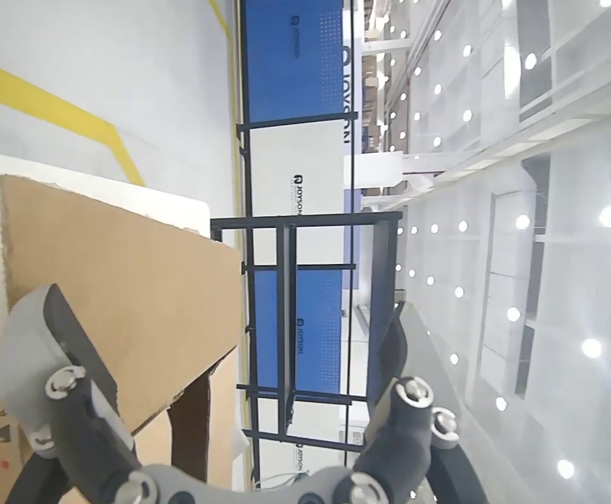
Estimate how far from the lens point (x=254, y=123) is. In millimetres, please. 3094
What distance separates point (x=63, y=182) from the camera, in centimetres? 27.4
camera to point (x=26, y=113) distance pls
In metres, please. 0.808
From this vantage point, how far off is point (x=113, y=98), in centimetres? 122.8
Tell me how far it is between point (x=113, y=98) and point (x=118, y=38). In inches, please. 11.0
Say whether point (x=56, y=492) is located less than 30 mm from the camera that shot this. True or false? false
